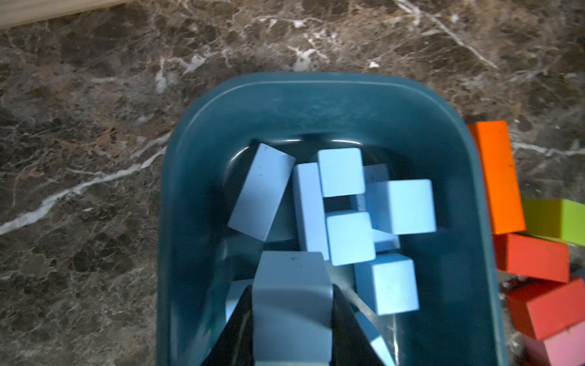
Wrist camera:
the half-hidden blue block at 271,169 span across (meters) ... 0.028
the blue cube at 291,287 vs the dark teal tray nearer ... blue cube
